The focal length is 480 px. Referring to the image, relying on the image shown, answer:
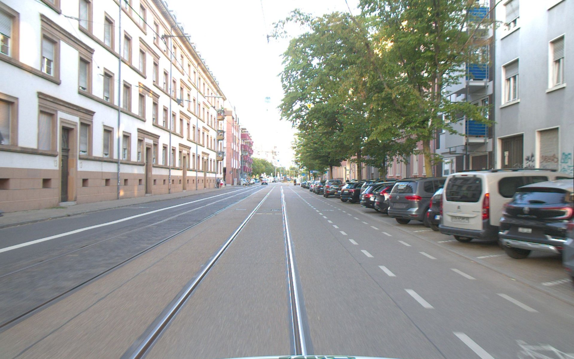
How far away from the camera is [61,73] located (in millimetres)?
22703

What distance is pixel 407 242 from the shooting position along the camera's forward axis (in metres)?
12.1

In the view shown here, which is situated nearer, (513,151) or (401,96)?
(401,96)

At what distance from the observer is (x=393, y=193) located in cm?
1747

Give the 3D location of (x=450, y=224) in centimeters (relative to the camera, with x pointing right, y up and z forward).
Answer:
(397, -115, 1208)

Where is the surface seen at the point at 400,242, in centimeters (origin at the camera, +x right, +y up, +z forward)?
(275, -158, 1219)

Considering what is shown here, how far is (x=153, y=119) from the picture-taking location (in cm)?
3903

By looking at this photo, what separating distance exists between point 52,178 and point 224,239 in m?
13.8

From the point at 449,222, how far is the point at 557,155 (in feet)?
32.0

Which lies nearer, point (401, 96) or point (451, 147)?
point (401, 96)

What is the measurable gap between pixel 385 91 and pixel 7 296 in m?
15.3

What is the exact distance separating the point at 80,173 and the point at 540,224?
22279 millimetres

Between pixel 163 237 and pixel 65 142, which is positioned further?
pixel 65 142

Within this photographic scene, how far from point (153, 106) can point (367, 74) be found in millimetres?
24013

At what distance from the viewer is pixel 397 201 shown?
17.1 meters

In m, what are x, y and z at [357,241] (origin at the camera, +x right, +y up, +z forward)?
(1.62, -1.54, 11.96)

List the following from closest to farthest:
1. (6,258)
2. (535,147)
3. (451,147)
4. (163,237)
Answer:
(6,258) < (163,237) < (535,147) < (451,147)

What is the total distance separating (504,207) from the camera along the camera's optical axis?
10.2 metres

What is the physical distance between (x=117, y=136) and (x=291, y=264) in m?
24.9

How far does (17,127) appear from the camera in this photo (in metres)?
18.9

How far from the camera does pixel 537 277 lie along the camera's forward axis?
794 cm

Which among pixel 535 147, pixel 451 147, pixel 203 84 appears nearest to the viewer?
pixel 535 147

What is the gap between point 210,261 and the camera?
345 inches
